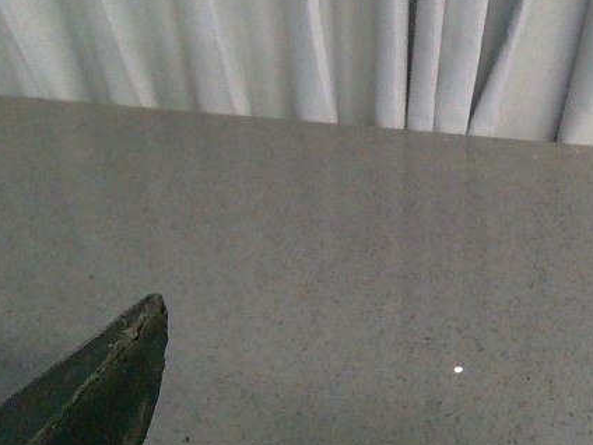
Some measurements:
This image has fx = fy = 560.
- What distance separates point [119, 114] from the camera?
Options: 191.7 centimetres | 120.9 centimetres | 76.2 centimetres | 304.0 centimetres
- 76.2 centimetres
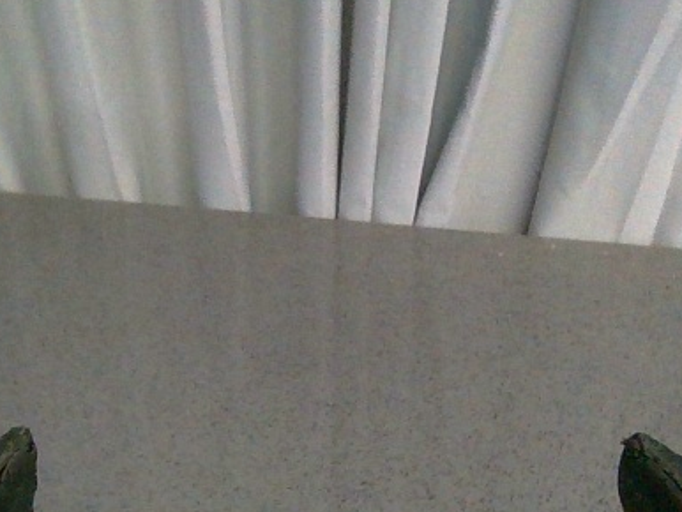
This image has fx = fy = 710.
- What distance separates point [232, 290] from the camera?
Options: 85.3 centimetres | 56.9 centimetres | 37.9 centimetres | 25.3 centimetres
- 56.9 centimetres
